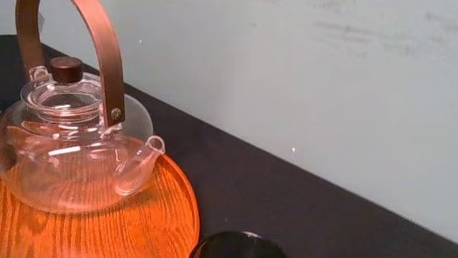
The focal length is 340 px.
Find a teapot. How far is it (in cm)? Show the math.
Location: (77, 149)
Endpoints: (15, 9), (103, 207)
Apparent size = √((103 − 15)² + (207 − 9)²) = 217 px
Actual size ≈ 18.6 cm
Distance = focal length × actual size ÷ apparent size = 340 × 18.6 ÷ 217 = 29.1 cm
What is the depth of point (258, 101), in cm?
43.8
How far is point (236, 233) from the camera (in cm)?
23.3
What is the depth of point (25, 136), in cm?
28.0
